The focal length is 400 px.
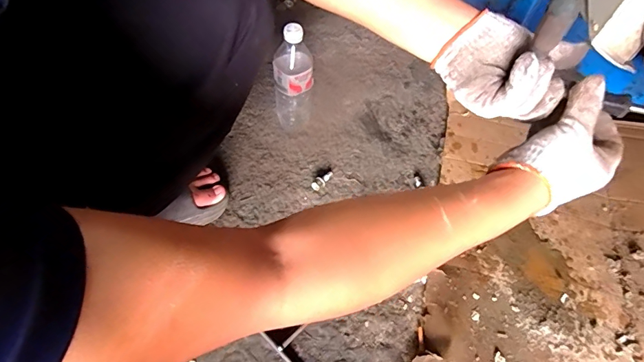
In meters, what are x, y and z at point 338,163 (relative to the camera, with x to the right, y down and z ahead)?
(0.033, -0.034, 0.776)

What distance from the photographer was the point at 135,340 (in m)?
0.192

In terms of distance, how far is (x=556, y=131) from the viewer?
36.7cm

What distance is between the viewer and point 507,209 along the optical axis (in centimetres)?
34.3

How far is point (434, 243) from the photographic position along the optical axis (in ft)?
1.063

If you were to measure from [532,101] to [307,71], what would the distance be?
0.427 m

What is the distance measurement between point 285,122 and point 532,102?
1.708ft

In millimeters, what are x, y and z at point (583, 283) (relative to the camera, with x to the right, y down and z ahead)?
(410, 160, 626)

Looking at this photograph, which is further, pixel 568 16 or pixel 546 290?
pixel 546 290

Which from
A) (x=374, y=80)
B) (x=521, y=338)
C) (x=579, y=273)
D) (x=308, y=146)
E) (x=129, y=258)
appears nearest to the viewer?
(x=129, y=258)

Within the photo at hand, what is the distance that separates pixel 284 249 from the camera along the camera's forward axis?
1.003ft

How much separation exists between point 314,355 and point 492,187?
0.357 m

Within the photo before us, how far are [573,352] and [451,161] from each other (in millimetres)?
364

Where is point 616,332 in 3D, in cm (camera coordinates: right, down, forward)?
(43.2, 22.1, 58.5)

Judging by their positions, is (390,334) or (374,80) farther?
(374,80)

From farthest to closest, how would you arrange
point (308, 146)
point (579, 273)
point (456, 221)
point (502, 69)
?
1. point (308, 146)
2. point (579, 273)
3. point (502, 69)
4. point (456, 221)

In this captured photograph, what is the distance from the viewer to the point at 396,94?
90.1 centimetres

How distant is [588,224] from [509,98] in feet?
1.541

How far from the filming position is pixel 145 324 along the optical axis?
0.644 feet

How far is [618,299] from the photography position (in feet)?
2.015

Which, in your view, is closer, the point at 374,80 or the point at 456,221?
the point at 456,221

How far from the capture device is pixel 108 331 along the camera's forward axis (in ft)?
0.580

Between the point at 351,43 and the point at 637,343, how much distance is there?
81.1 centimetres
